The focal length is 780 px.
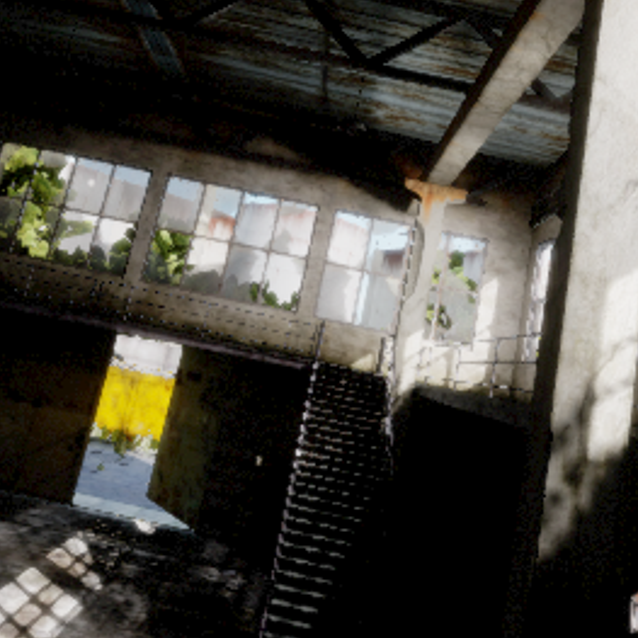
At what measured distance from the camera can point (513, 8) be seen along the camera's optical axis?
10.7 meters

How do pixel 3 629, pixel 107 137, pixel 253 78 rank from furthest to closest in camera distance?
pixel 107 137 > pixel 253 78 > pixel 3 629

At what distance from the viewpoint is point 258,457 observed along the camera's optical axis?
18.1 metres

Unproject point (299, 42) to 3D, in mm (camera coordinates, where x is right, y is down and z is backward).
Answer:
(-366, -5192, -13782)

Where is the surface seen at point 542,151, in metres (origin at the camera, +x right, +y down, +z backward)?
(5.01, -3.80, -16.87)

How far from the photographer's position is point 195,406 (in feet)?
64.3

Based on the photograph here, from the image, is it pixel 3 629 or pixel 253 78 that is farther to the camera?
pixel 253 78

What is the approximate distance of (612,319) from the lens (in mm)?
4873

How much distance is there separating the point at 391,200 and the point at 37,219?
13498 mm

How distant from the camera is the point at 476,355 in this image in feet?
59.9

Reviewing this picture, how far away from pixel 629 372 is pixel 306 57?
7.64 m

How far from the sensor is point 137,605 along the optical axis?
13.1 m

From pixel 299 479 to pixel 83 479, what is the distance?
9854mm

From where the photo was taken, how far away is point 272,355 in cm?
1584

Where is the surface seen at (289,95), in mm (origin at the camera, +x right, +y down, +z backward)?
(-663, -5119, -17006)

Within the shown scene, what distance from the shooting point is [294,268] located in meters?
69.6

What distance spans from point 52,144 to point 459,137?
433 inches

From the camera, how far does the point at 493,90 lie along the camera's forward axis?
9539 millimetres

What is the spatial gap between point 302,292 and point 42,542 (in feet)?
23.4

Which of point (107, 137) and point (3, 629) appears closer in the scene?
point (3, 629)

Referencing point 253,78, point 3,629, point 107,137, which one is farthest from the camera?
point 107,137

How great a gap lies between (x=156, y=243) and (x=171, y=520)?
77.7ft
